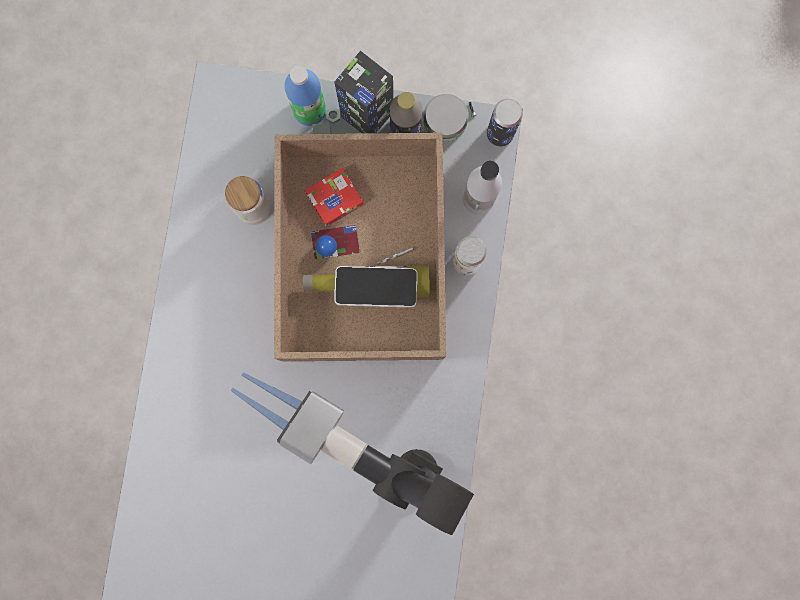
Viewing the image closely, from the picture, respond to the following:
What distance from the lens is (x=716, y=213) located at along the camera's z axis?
2.71 m

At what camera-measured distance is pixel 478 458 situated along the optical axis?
103.76 inches

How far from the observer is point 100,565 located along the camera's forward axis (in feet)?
8.54

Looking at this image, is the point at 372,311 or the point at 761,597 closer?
the point at 372,311

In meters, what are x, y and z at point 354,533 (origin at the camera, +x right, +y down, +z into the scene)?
(-0.083, 0.428, 1.735)

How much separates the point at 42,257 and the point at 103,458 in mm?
597

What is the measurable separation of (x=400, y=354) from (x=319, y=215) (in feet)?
1.07

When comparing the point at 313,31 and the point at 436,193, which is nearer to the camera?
the point at 436,193

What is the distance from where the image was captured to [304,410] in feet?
4.79

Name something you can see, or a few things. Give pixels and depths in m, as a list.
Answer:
- card (342,240): 1.789 m
- bottle (482,188): 1.633 m

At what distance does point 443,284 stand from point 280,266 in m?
0.29

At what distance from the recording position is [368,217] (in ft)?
5.89

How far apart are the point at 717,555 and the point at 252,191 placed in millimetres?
1724

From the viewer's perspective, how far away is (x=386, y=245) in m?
1.79

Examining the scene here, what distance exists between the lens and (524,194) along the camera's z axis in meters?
2.72

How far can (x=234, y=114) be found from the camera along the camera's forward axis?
181.9 cm

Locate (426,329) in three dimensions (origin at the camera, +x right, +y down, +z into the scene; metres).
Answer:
(0.050, 0.055, 1.772)
